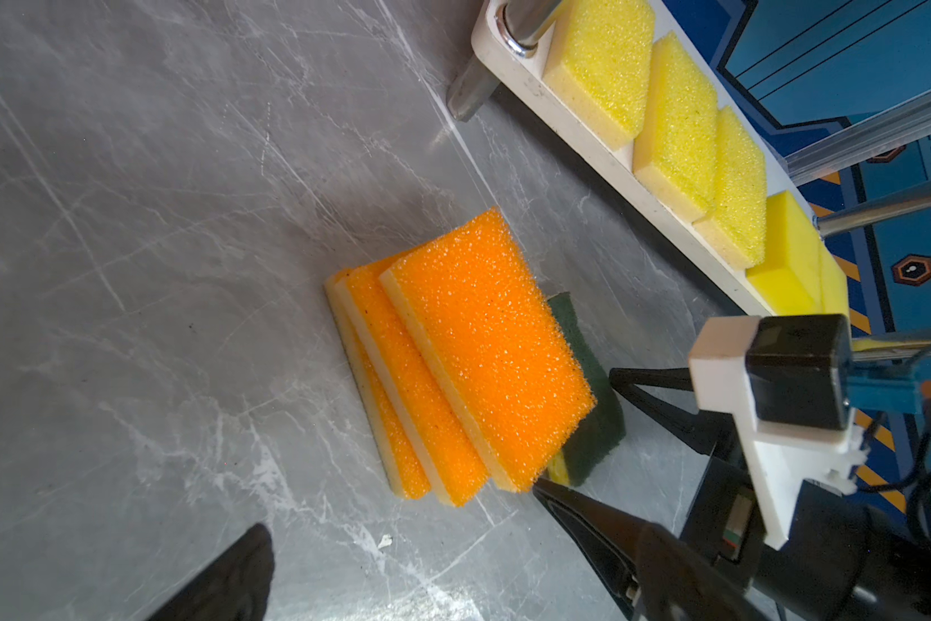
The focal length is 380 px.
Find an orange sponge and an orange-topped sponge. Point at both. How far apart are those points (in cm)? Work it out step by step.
Orange sponge: pixel (409, 482), depth ≈ 19.3 cm
Orange-topped sponge: pixel (461, 287), depth ≈ 17.6 cm
Gap across the image ≈ 9.4 cm
Depth gap = 19.3 − 17.6 = 1.7 cm
Distance = √(gap across the image² + depth gap²) = √(9.4² + 1.7²) = 9.6 cm
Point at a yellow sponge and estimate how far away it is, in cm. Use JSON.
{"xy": [596, 74], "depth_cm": 22.3}
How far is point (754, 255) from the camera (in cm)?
30.7
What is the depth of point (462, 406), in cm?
17.7
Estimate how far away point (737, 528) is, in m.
0.170
